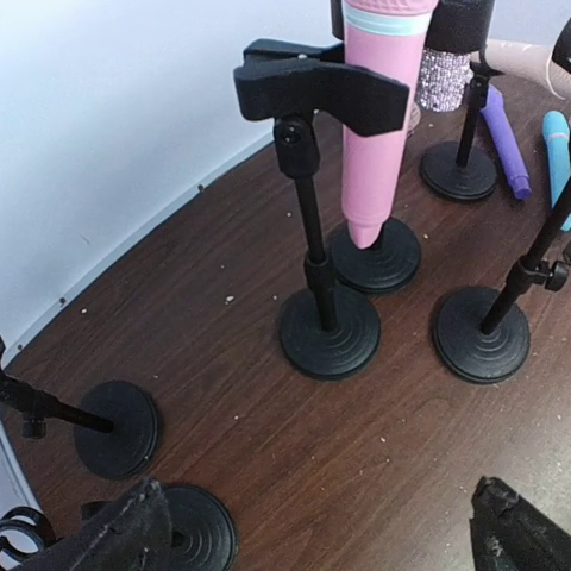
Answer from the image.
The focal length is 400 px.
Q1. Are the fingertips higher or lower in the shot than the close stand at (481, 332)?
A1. In the shot, the fingertips appear lower than the close stand at (481, 332).

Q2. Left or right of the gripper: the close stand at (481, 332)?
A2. Right, judging by the image.

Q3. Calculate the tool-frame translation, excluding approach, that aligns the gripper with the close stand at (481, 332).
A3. Aligning the claw with the close stand at (481, 332) in the tool frame takes 17.1 centimeters to the right and 11.3 centimeters down.

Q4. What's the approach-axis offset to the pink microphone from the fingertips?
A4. That'd be 9.4 centimeters.

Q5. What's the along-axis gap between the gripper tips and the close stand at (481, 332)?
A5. Looks like 29.0 centimeters.

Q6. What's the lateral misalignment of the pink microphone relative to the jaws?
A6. Roughly 2.4 centimeters to the right for the pink microphone.

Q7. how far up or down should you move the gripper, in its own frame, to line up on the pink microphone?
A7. Roughly 12.6 centimeters up.

